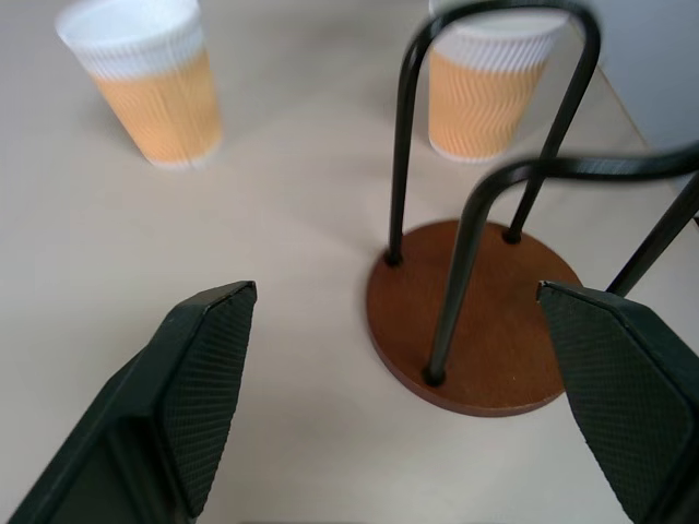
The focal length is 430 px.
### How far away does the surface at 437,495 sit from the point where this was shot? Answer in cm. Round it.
That's 16 cm.

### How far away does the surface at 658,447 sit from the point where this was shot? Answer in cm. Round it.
That's 6 cm.

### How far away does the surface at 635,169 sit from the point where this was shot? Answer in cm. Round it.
That's 9 cm.

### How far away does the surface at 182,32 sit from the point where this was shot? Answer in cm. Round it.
That's 23 cm.

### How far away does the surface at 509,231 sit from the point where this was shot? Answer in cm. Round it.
That's 22 cm.

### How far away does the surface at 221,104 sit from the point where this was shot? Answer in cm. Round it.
That's 32 cm.

